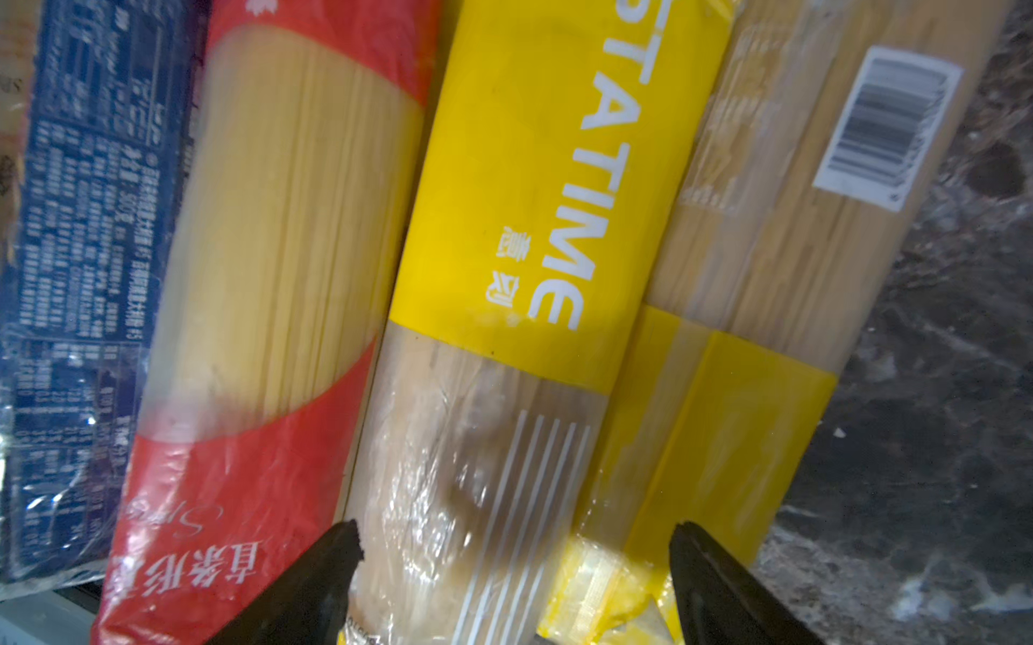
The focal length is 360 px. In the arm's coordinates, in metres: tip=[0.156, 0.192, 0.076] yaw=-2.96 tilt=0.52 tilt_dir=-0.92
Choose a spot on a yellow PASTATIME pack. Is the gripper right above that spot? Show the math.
Yellow PASTATIME pack: at (575, 92)
Spot straight below the gripper: (524, 503)
Offset right in the picture ≈ 0.017 m
Offset up in the picture ≈ 0.117 m
Picture right, in the arm's axes = (cos(yaw), sin(yaw)) = (cos(-2.96), sin(-2.96)) = (-0.984, -0.181)
Picture up, in the arm's axes = (-sin(yaw), cos(yaw)) = (0.181, -0.984)
Move = offset right × picture right + offset up × picture up = 0.017 × (-0.984, -0.181) + 0.117 × (0.181, -0.984) = (0.004, -0.118) m
Target = tip + move = (0.156, 0.192) + (0.004, -0.118) = (0.160, 0.074) m
Distance to move = √(0.004² + (-0.118)²) = 0.118 m
Lined up (within 0.02 m)? 0.118 ≥ 0.02, so no
